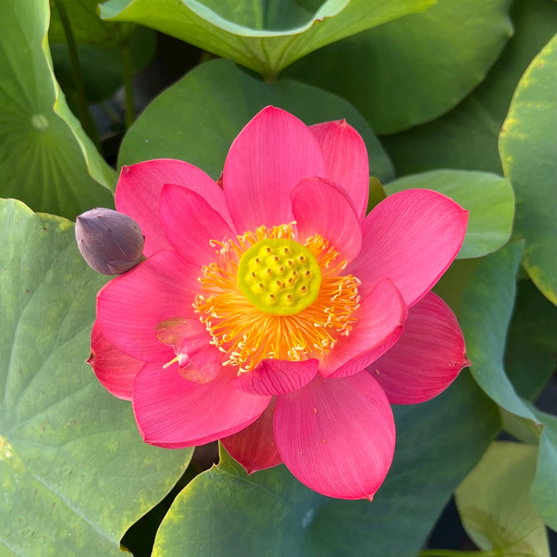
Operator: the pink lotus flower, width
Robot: Roughly 16.7 centimeters.
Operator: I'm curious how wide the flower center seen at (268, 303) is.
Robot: Roughly 7.4 centimeters.
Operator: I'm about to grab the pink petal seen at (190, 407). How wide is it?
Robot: Roughly 4.3 centimeters.
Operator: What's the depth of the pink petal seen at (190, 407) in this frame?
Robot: Roughly 36.7 centimeters.
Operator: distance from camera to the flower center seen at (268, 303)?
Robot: Roughly 38.6 centimeters.
